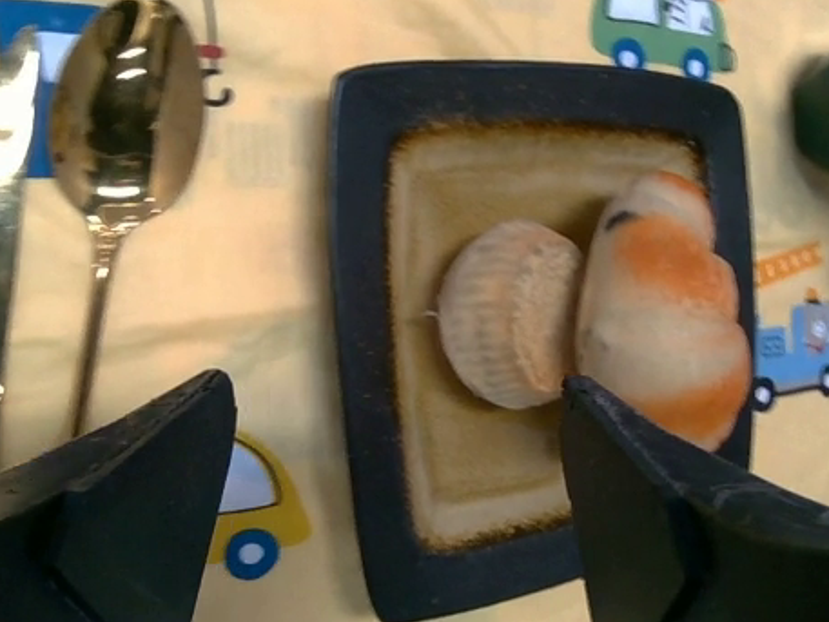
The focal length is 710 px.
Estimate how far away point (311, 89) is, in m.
0.246
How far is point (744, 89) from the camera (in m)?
0.346
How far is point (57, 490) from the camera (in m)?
0.083
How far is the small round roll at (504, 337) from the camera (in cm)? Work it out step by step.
Physical size: about 6.7 cm
Opposite edges: (498, 406), (515, 220)
Size in the image = sqrt((515 - 498)^2 + (406 - 220)^2) = 187 px
Depth = focal length * physical size / size in the image = 710 * 6.7 / 187 = 25.4 cm
